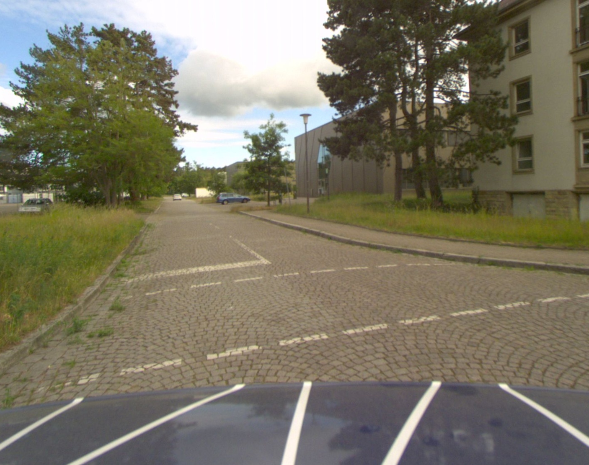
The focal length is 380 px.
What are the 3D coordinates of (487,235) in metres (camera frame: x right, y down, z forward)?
(5.31, 0.06, 10.35)

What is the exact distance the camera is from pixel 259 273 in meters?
7.87

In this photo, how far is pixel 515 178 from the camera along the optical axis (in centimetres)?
2258

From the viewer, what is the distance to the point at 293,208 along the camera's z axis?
22.0m

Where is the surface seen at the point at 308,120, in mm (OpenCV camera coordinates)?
(732, -5981, 19822)

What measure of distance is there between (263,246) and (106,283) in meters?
4.76

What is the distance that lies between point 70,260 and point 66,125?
27.0 meters

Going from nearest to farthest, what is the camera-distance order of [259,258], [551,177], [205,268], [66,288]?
[66,288] → [205,268] → [259,258] → [551,177]

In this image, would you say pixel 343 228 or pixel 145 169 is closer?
pixel 343 228

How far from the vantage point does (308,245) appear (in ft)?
39.2

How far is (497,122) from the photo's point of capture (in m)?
19.4

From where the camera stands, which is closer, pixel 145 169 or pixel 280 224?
pixel 280 224

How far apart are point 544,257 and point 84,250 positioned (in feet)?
34.3

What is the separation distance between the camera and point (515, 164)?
22.5 meters

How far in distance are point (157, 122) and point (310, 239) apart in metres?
24.9

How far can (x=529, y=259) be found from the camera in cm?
838

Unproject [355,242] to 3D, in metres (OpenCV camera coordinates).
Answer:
(1.85, 0.26, 11.63)

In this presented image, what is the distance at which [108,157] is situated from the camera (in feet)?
96.0

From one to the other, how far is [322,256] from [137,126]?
2571cm

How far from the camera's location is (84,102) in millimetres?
28485

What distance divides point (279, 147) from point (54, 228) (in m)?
19.6

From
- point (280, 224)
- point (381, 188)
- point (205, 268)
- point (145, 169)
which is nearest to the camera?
point (205, 268)

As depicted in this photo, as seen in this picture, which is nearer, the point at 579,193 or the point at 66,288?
the point at 66,288
